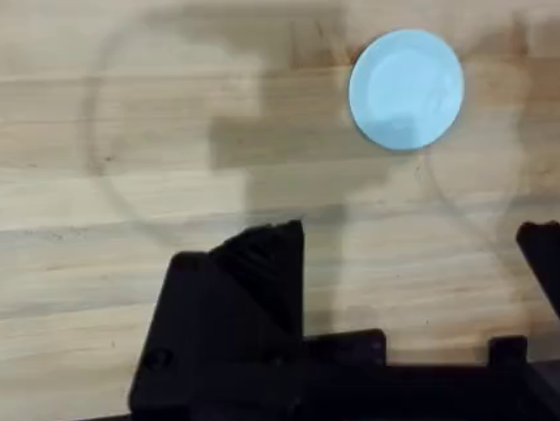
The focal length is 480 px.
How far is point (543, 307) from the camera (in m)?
0.555
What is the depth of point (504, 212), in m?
0.515
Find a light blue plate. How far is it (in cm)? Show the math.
Position in the image: (406, 89)
Edge pixels: (405, 29), (405, 151)
Apparent size = 151 − 29 = 122 px
Real size ≈ 11.5 cm
Depth = focal length × real size ÷ apparent size = 480 × 11.5 ÷ 122 = 45.2 cm
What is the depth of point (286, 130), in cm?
46.1
